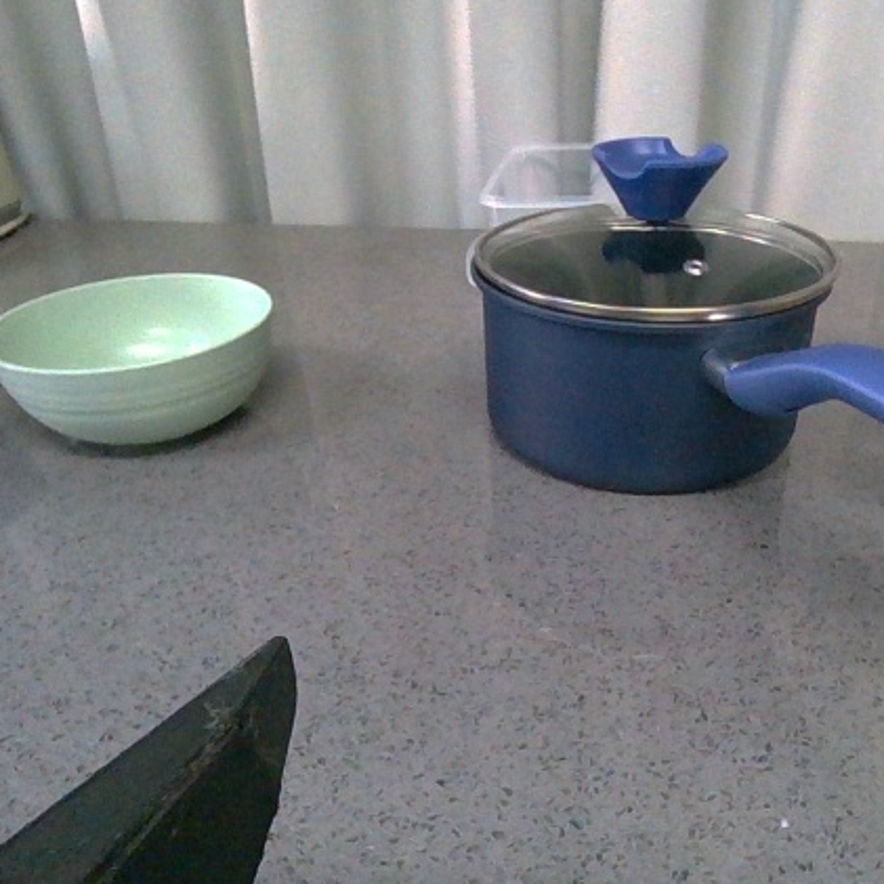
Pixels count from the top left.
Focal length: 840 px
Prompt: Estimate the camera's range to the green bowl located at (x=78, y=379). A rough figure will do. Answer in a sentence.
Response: That's 0.37 metres.

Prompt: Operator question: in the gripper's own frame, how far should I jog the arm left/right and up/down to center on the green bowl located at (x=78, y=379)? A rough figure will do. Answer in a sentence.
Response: It's 0.22 metres left and 0.08 metres down.

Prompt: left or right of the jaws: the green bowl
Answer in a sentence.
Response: It's left for the green bowl.

